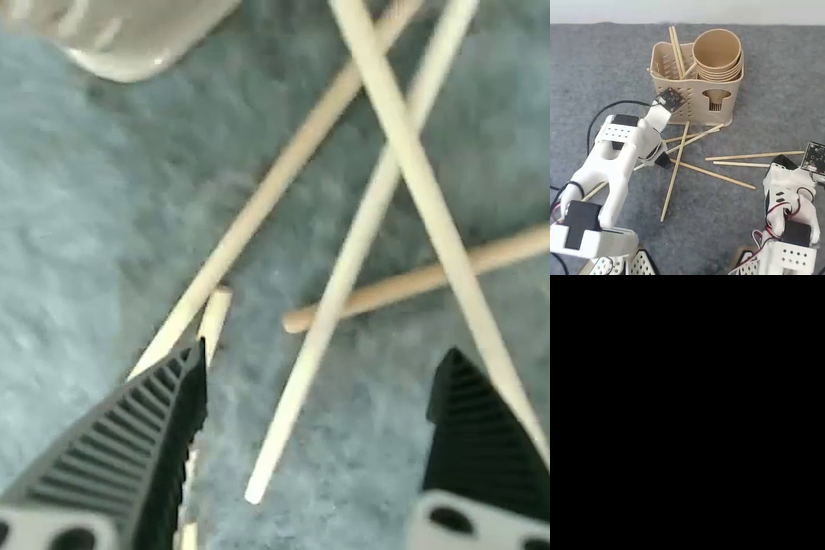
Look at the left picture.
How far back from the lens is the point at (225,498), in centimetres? 16 cm
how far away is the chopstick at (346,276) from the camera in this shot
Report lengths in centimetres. 14 cm
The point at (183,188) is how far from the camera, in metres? 0.14 m
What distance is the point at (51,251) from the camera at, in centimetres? 15 cm
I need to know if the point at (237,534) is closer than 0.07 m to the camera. no
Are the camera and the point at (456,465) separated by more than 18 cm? no
